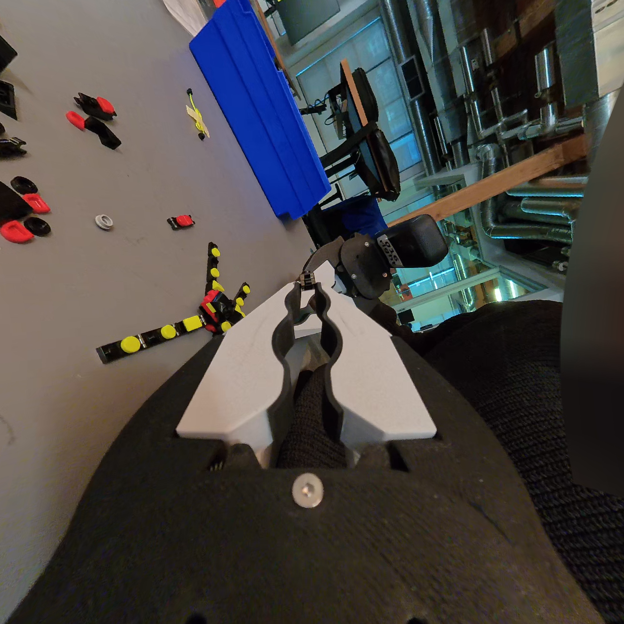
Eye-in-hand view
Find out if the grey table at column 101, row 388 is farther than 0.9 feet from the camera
No
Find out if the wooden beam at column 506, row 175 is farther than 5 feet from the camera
Yes
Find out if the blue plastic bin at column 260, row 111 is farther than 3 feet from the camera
No
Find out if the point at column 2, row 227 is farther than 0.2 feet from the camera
Yes
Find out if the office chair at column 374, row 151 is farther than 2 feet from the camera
Yes
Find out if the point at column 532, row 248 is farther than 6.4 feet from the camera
Yes
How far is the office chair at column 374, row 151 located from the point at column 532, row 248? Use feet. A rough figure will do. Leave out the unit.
11
